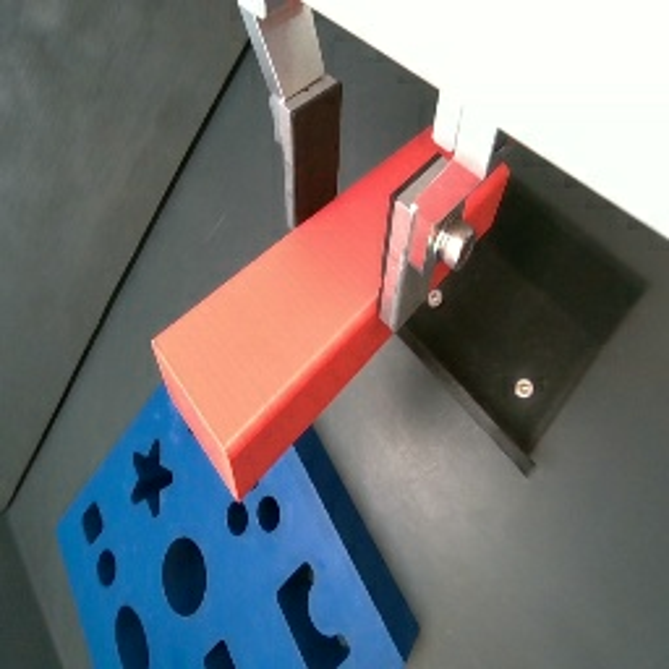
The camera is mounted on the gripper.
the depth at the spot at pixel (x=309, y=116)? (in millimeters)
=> about 143 mm
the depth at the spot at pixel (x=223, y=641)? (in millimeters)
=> about 315 mm
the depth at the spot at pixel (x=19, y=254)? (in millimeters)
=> about 399 mm
